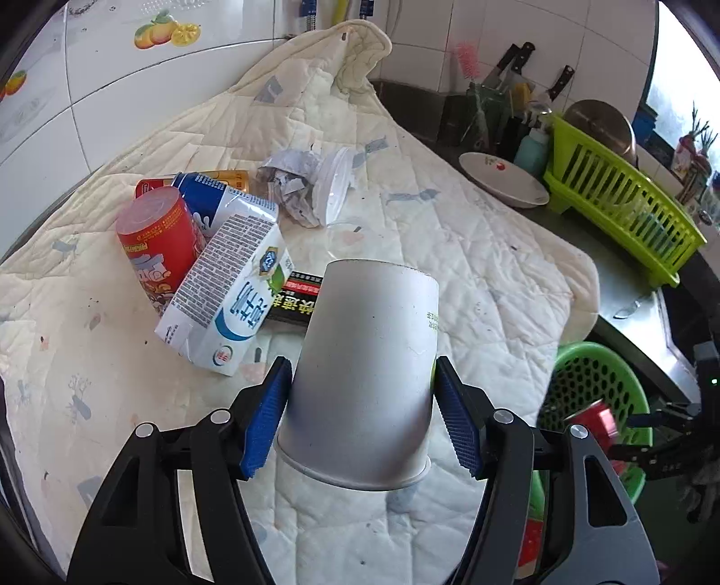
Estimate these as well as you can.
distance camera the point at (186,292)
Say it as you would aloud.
sixteen centimetres
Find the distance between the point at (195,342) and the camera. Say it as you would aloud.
fourteen centimetres
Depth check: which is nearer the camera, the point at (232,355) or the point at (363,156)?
the point at (232,355)
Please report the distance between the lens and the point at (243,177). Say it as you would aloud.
twenty-seven centimetres
